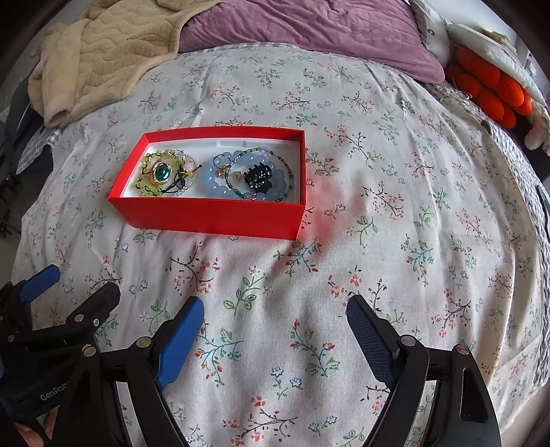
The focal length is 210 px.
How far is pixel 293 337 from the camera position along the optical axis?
0.521 feet

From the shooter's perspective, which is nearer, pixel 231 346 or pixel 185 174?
pixel 231 346

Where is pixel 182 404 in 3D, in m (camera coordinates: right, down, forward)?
(-0.078, 0.136, 0.125)

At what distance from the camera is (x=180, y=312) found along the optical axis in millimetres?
95

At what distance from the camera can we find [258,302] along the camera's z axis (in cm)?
17.3

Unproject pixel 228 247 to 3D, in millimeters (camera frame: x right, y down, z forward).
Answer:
(-43, 5, 190)

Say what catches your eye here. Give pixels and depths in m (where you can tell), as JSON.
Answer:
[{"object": "purple pillow", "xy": [309, 31]}, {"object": "yellow-green beaded bracelet", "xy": [151, 187]}, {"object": "shallow red cardboard box", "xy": [209, 214], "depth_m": 0.165}, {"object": "pale blue beaded bracelet", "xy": [215, 185]}, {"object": "beige quilted blanket", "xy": [102, 55]}, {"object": "round green stone", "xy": [162, 172], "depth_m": 0.173}]

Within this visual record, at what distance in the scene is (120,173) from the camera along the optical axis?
0.522ft

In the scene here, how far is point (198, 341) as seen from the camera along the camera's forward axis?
150mm

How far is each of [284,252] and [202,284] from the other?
7.7 cm

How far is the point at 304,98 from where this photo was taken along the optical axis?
0.28 meters

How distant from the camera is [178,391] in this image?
5.14 inches

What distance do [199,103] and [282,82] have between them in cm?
14.2

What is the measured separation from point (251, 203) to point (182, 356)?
0.356ft

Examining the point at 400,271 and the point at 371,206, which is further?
the point at 371,206

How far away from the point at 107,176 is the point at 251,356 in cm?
29.8

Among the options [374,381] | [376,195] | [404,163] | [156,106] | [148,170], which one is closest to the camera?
[374,381]

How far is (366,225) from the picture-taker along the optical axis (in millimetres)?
193
